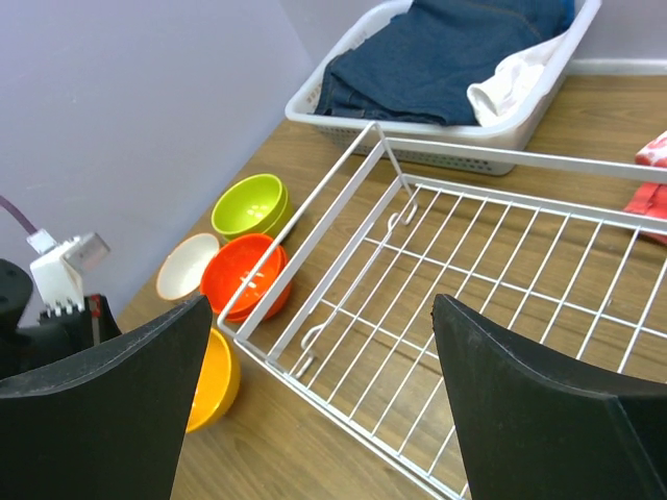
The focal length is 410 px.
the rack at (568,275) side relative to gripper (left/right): right
